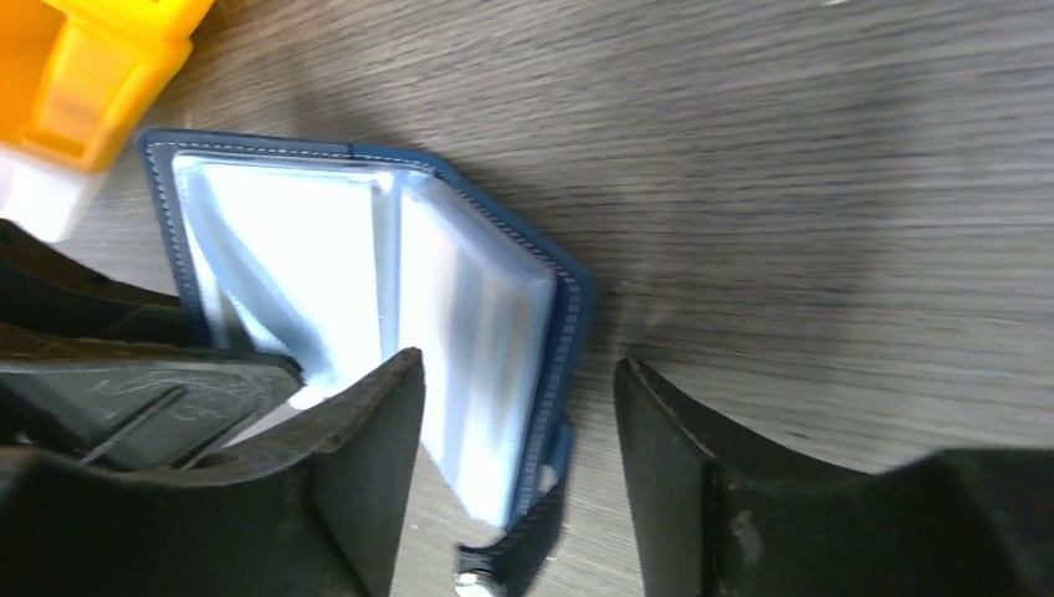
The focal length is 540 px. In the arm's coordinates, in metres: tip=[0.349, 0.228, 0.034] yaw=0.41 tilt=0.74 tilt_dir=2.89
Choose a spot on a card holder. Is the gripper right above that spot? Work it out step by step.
Card holder: at (349, 258)
Going straight down, the gripper lands at: (518, 361)
Offset right in the image ≈ -0.053 m
Offset up in the image ≈ 0.023 m
Image right, in the arm's axes = (cos(yaw), sin(yaw)) = (cos(0.41), sin(0.41)) = (0.917, 0.399)
Image up, in the arm's axes = (-sin(yaw), cos(yaw)) = (-0.399, 0.917)
Move = offset right * image right + offset up * image up = -0.053 * (0.917, 0.399) + 0.023 * (-0.399, 0.917) = (-0.058, 0.000) m
Target = tip + move = (0.349, 0.228) + (-0.058, 0.000) = (0.291, 0.228) m
Distance to move = sqrt((-0.058)^2 + 0.000^2) = 0.058 m
Lined up (within 0.02 m)? 0.058 >= 0.02, so no
